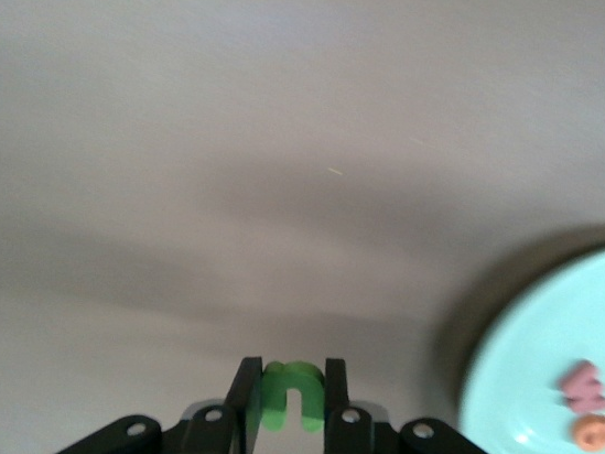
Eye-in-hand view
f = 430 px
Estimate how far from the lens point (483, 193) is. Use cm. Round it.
22 cm
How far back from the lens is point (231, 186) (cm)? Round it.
22 cm
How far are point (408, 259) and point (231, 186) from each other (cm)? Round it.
10 cm
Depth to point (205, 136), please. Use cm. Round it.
21 cm
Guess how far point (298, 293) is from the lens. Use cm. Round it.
24 cm
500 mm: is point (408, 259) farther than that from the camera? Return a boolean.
false
